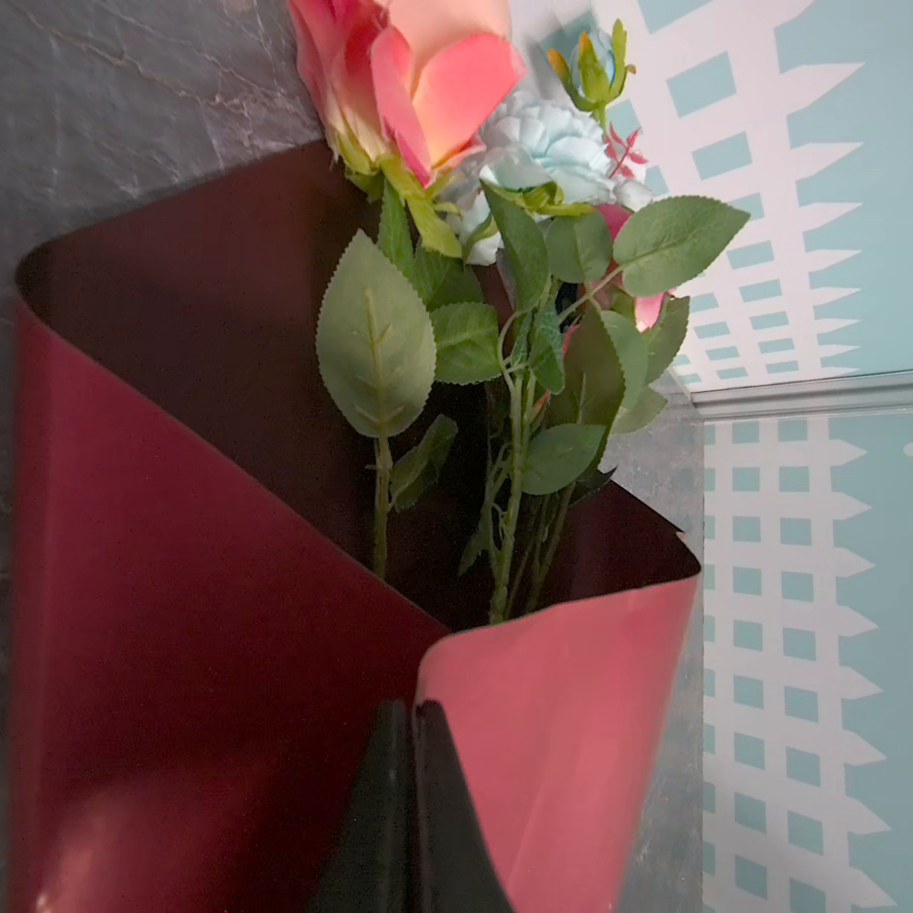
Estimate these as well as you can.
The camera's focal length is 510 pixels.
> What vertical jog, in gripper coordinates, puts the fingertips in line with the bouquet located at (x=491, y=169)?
It's 87 millimeters up in the gripper's frame.
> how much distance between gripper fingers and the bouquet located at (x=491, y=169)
Distance is 184 millimeters.
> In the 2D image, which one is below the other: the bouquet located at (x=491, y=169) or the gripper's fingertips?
The gripper's fingertips appear below the bouquet located at (x=491, y=169) in the 2D image.
